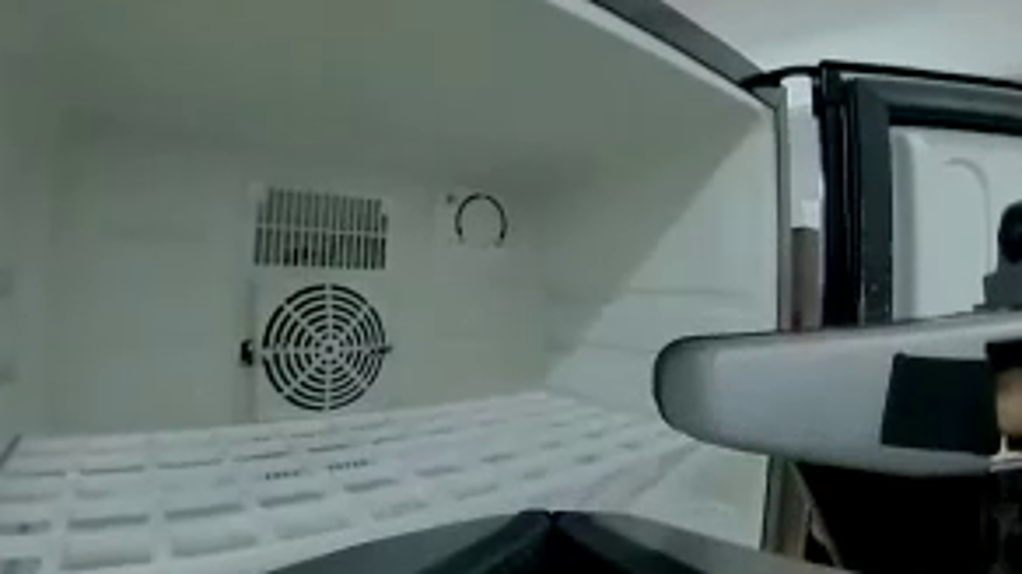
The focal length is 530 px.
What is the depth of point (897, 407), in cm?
9.6
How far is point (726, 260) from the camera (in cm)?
31.1
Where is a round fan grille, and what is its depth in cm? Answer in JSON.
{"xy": [323, 344], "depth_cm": 31.7}
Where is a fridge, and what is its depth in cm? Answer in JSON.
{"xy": [208, 201], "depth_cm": 28.0}
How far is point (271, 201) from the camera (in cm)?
30.6
